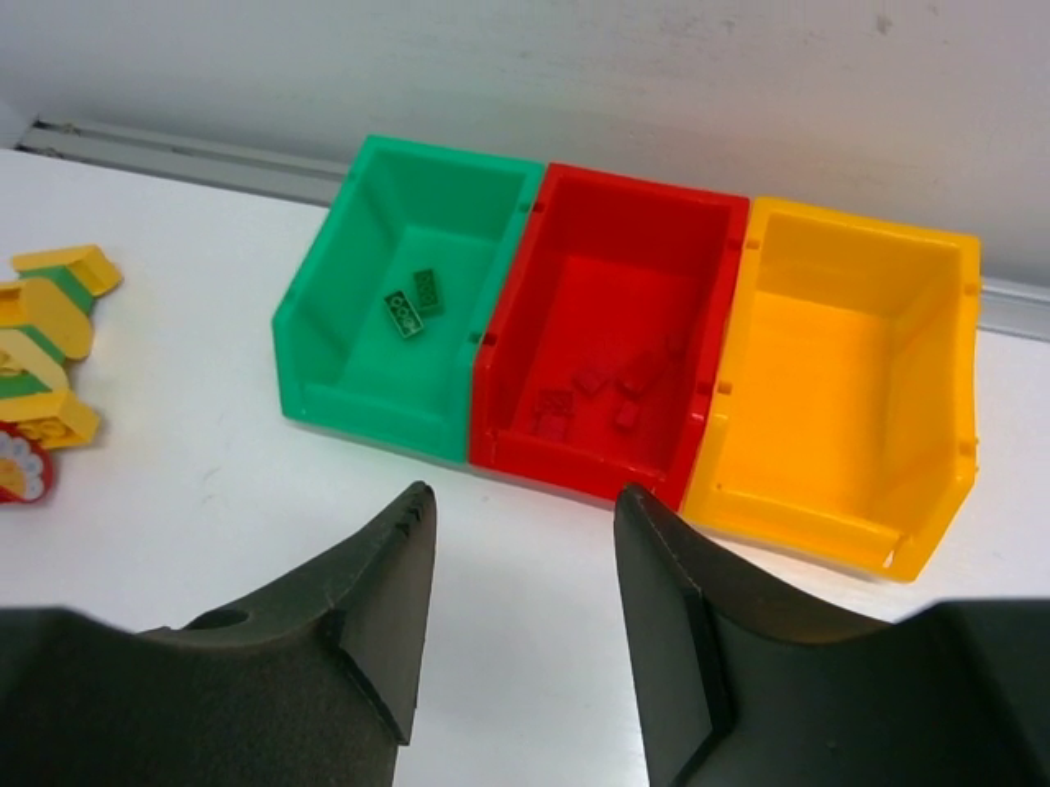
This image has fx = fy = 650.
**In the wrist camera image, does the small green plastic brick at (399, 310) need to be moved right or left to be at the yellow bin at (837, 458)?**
Right.

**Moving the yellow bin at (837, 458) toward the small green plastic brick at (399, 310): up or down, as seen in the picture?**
Up.

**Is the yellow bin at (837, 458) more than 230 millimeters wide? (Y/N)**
N.

